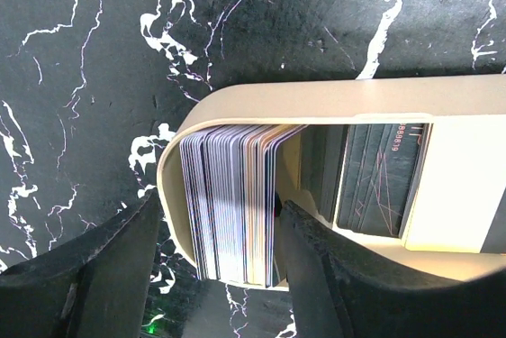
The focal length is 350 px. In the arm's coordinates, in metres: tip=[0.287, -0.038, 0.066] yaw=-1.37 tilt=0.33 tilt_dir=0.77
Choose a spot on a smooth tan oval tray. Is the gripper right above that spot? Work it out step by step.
Smooth tan oval tray: pixel (429, 100)
Where the gripper would land: (218, 204)
Offset right in the image ≈ 0.074 m
Offset up in the image ≈ 0.046 m
Image right, in the arm's axes = (cos(yaw), sin(yaw)) = (cos(-1.37), sin(-1.37)) = (0.199, -0.980)
Image up, in the arm's axes = (-sin(yaw), cos(yaw)) = (0.980, 0.199)
Move = offset right * image right + offset up * image up = 0.074 * (0.199, -0.980) + 0.046 * (0.980, 0.199) = (0.060, -0.063) m
New position = tip + move = (0.287, -0.038) + (0.060, -0.063) = (0.347, -0.101) m
Length of the move = sqrt(0.060^2 + (-0.063)^2) = 0.087 m
Lined up (within 0.02 m)? 0.087 >= 0.02, so no
